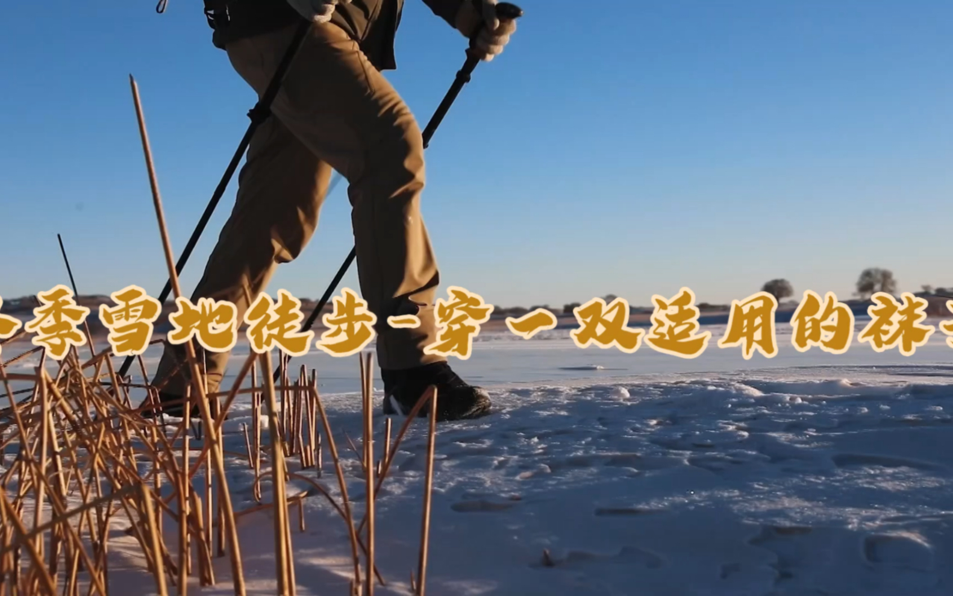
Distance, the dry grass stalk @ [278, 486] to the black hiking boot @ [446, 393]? 1.27 m.
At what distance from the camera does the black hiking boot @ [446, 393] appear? 2.95 m.
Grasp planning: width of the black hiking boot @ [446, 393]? 0.13 m.
